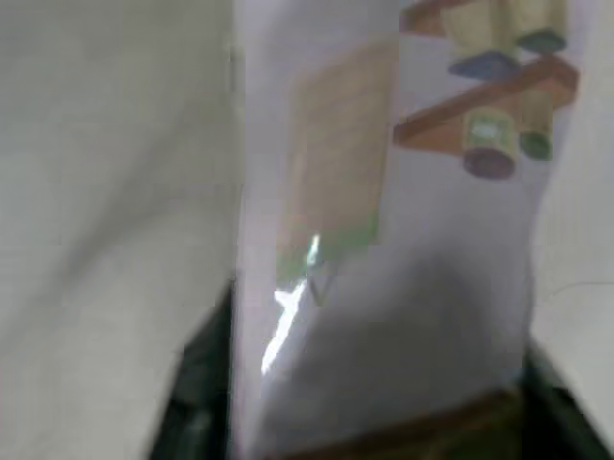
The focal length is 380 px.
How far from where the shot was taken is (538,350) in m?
0.07

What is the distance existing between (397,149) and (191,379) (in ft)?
0.16

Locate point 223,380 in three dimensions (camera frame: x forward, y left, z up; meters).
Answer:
(0.061, 0.013, -0.025)

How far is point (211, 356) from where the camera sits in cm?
6.4

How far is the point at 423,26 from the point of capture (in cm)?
6.3

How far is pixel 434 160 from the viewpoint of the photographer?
60 millimetres

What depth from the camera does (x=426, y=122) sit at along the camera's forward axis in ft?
0.20

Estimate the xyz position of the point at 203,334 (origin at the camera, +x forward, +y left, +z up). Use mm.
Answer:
(69, 18, -19)

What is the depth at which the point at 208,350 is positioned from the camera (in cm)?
6.5

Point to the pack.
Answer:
(384, 241)

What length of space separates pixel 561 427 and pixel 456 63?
66 mm

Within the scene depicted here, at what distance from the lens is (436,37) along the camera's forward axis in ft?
0.20

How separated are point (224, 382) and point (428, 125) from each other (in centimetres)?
5.3

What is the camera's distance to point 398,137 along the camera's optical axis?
0.202ft
